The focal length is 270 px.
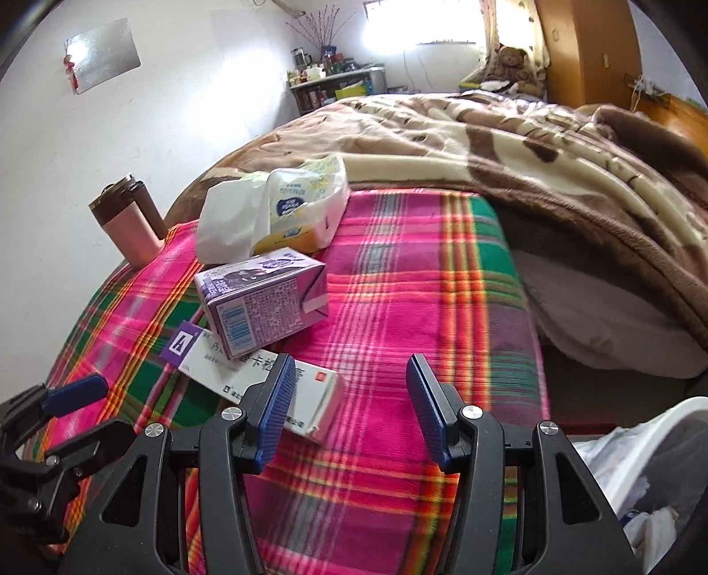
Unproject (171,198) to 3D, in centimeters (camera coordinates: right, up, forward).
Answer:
(-90.9, 49.7, 114.6)

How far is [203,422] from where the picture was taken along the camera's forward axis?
0.470 feet

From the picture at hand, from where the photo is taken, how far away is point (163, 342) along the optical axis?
204 millimetres

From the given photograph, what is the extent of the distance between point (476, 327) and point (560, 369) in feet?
1.014

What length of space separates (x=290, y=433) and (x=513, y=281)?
0.175 m

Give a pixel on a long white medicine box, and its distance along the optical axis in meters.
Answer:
(305, 398), 0.120 meters

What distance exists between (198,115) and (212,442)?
171.0 centimetres

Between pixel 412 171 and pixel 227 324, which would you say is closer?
pixel 227 324

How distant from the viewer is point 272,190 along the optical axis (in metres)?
0.190

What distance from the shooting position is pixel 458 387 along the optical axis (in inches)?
4.97

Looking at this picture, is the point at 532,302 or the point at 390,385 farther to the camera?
the point at 532,302

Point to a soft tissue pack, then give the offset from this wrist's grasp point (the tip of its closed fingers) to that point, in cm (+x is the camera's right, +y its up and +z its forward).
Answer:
(288, 212), offset (-4.7, 10.0, 7.4)

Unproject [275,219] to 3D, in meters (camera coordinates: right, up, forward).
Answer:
(-0.055, 0.058, 0.202)

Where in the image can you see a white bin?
(655, 469)

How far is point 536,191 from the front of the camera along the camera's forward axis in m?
0.299

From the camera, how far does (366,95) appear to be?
5.527 ft

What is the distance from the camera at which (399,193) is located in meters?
0.265

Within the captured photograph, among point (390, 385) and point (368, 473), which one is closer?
point (368, 473)

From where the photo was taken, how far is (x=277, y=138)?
71.4 centimetres

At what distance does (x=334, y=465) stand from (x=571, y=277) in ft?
1.103

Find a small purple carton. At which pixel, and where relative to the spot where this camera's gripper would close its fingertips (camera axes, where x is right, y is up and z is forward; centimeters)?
(266, 301), offset (-4.3, 3.3, 0.9)
